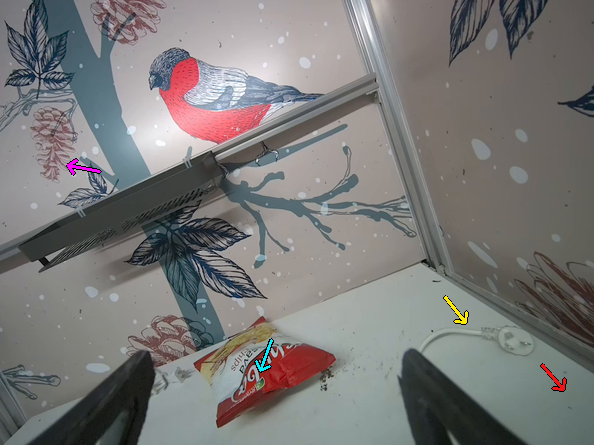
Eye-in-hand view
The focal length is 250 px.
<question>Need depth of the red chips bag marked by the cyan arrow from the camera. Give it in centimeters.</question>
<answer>39.5 centimeters.</answer>
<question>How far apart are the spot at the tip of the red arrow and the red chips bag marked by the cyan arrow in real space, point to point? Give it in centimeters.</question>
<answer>35.7 centimeters.</answer>
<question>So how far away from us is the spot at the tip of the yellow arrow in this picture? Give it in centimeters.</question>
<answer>41.5 centimeters.</answer>
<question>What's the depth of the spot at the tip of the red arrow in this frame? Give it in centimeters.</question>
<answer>28.8 centimeters.</answer>
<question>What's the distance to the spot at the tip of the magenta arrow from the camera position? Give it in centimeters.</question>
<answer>57.9 centimeters.</answer>
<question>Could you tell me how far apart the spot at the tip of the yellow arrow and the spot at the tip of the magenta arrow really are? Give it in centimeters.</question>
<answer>89.5 centimeters.</answer>
